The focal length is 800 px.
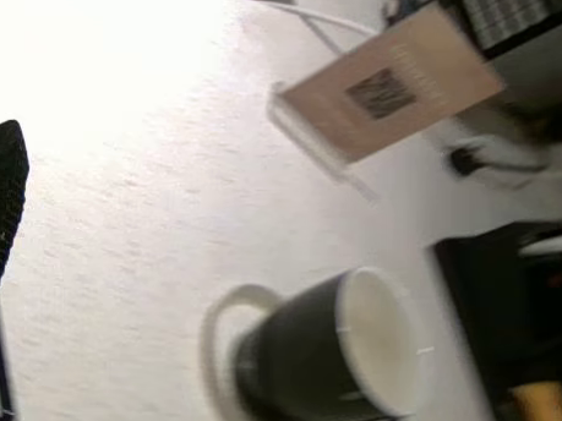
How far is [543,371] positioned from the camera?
33.63 inches

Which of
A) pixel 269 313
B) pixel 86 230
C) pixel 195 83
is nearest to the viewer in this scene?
pixel 86 230

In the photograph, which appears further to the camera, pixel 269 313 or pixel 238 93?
pixel 238 93

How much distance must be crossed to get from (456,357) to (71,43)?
1.494ft

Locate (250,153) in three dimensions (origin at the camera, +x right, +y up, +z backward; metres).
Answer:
(-0.023, 0.043, -0.609)

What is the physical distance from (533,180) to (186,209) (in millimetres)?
721

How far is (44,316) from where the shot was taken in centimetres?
41.1

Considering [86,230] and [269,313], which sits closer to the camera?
[86,230]

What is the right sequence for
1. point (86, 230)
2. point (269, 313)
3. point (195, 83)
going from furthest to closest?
point (195, 83)
point (269, 313)
point (86, 230)

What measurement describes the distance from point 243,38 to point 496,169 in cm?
47.6

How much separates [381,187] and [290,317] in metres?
0.302

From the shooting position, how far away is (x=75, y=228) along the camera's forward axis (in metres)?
0.449

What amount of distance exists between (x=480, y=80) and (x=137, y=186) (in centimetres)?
28.9

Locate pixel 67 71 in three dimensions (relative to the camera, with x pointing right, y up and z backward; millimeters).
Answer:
(-131, 85, -488)

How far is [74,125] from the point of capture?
0.475 meters

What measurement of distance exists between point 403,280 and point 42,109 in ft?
1.248

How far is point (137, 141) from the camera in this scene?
515 mm

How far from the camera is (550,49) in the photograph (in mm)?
895

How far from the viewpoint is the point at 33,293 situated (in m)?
0.411

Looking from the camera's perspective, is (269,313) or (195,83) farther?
(195,83)

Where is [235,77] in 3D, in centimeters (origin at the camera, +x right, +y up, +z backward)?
(-3.6, 10.5, -63.2)

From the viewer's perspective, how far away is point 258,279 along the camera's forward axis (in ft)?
1.844

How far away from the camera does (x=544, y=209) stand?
1.106 m
